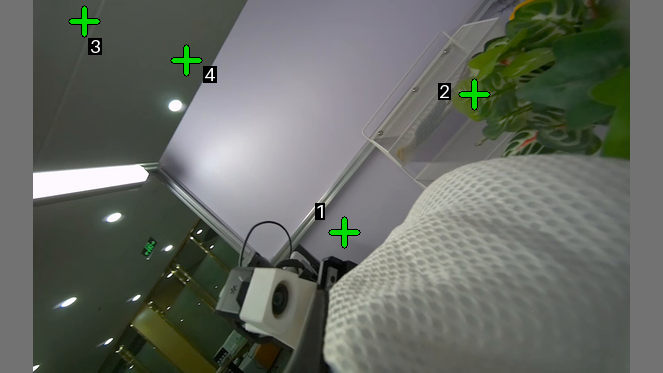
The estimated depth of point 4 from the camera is 1755 mm.
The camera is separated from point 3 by 1191 mm.
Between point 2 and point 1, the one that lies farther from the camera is point 1.
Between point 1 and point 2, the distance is 531 mm.
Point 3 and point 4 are 607 mm apart.
